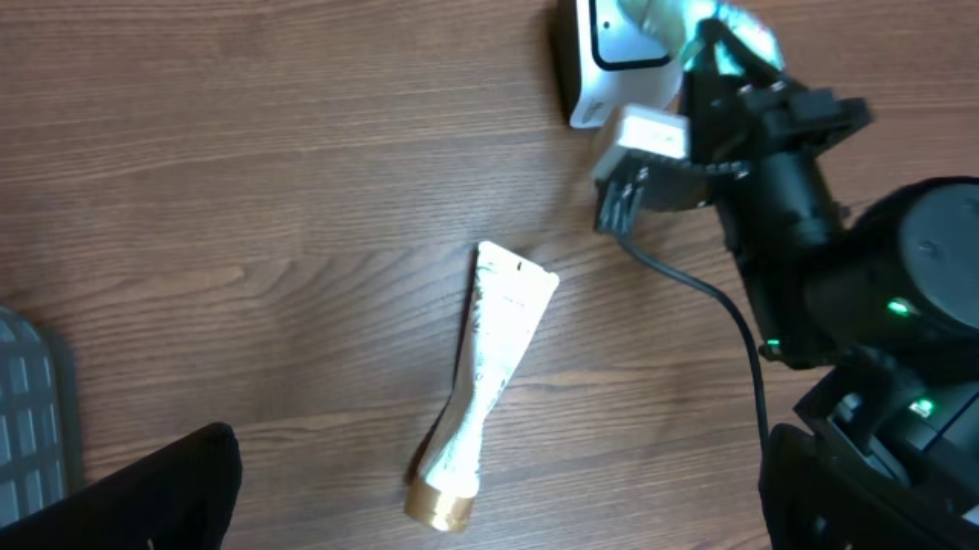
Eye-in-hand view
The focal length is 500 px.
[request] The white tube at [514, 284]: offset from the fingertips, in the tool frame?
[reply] It's 1.8 centimetres right, 10.7 centimetres down and 28.0 centimetres forward.
